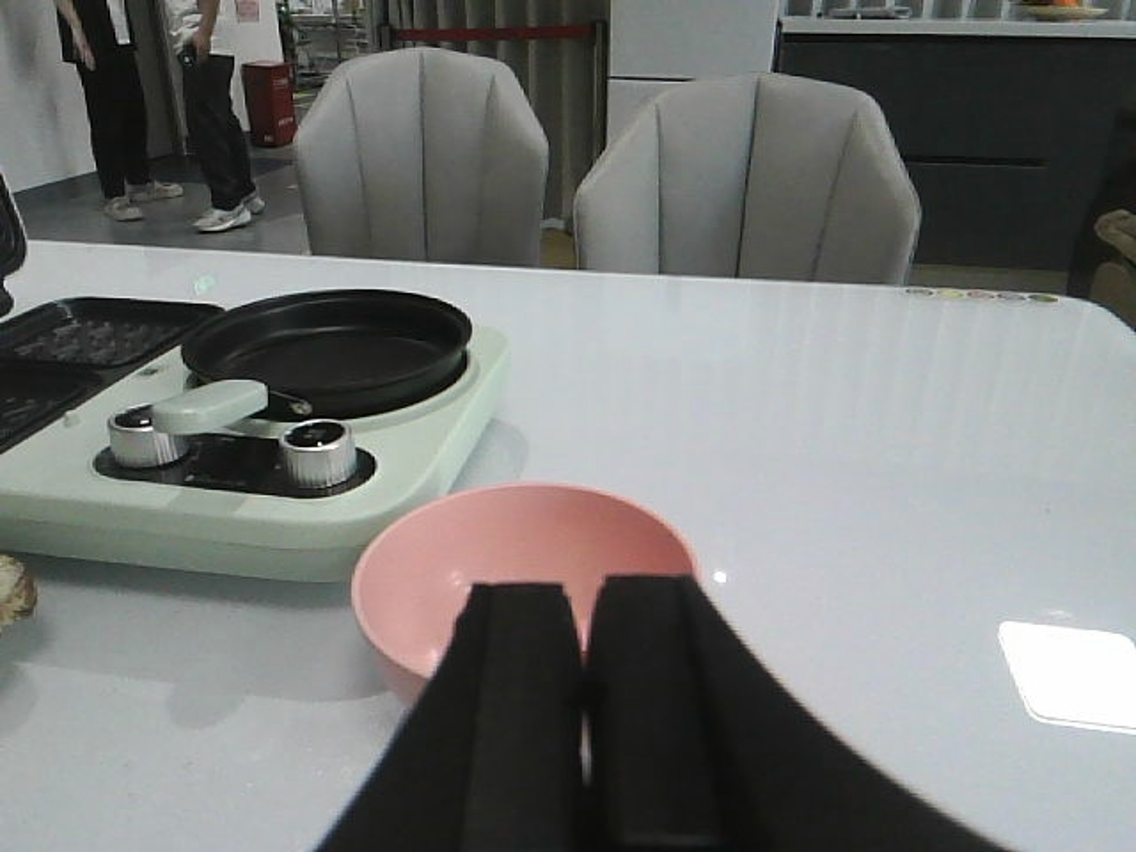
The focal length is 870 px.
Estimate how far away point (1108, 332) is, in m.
0.75
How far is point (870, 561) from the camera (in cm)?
44.5
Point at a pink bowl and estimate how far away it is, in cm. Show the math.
Position in the image: (570, 536)
Opposite edges: (360, 623), (660, 519)
Size in the image = √((660 − 360)² + (623 − 519)²) = 318 px
Real size ≈ 13.0 cm
Distance = focal length × real size / size in the image = 870 × 13.0 / 318 = 35.6 cm
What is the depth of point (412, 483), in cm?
39.6
